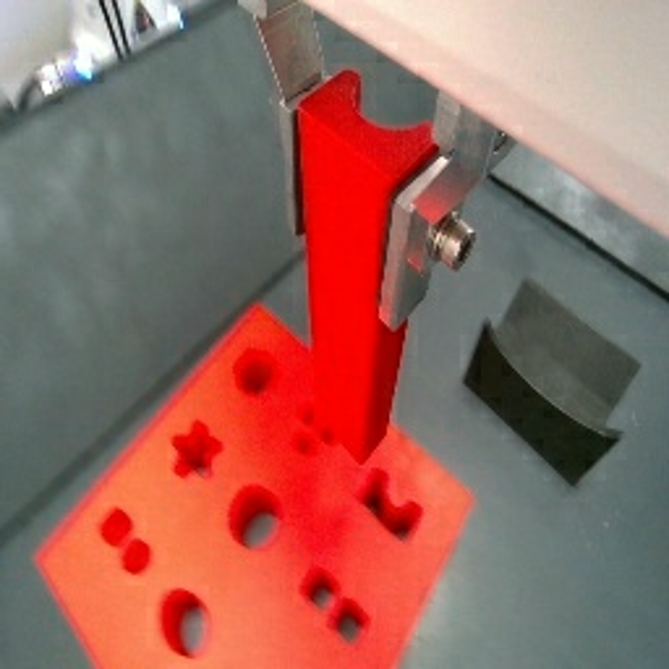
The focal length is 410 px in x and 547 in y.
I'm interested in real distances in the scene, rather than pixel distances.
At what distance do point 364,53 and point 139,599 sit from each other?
0.499 metres

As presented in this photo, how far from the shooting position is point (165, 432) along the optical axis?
0.336 metres

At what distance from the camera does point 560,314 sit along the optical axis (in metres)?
0.407

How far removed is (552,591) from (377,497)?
0.150m

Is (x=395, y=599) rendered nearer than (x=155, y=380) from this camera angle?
Yes

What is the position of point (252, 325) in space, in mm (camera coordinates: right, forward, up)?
(-70, 384, 8)

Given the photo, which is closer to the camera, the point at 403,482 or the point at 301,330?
the point at 403,482

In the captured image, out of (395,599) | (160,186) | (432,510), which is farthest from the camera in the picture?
(160,186)

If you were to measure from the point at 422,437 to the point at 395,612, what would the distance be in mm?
137

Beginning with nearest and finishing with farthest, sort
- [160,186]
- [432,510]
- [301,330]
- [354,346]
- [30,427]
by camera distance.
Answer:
[354,346], [432,510], [30,427], [160,186], [301,330]

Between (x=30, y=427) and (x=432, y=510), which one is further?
(x=30, y=427)

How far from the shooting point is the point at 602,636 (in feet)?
1.019

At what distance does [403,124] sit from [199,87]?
272mm

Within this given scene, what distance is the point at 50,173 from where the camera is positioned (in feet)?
1.156

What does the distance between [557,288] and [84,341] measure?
1.623 feet

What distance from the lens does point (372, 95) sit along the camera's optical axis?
52.4 cm

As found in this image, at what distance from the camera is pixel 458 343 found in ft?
1.419

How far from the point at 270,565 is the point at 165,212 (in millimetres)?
269

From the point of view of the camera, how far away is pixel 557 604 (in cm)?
32.0

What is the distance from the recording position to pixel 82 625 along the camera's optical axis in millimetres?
275

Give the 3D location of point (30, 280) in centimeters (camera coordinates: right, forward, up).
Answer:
(-25.5, 34.8, 3.6)

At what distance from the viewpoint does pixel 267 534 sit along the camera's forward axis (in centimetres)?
33.9

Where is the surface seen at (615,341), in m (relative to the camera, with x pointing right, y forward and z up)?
(0.306, 0.430, -0.003)
